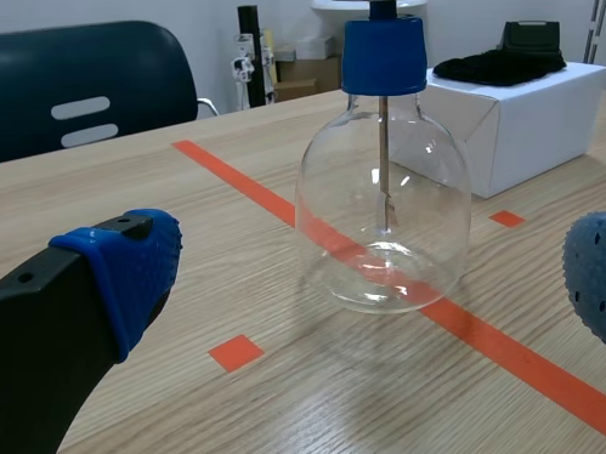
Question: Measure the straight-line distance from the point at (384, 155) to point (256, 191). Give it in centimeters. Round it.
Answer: 21

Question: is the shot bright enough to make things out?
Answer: Yes, well lit.

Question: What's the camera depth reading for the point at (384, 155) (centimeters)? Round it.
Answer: 21

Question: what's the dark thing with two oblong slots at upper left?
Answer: It's the backrest of a chair.

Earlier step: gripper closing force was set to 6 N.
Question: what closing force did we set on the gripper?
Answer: The closing force was set to 6 N.

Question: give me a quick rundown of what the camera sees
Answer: A clear rounded container with a blue collar is on or just above a light wood-grain table marked with orange-red tape. Gripper fingers with blue textured tips come in from the left and right edges. Behind are a dark chair and a white box with black items on top.

